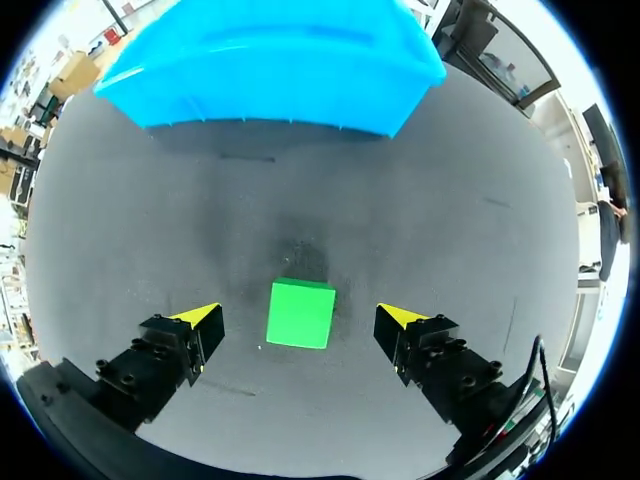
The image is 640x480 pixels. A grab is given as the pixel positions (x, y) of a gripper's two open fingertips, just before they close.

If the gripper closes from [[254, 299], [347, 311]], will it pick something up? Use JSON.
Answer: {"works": true}

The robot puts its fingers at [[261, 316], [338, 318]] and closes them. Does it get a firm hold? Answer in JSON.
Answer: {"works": true}

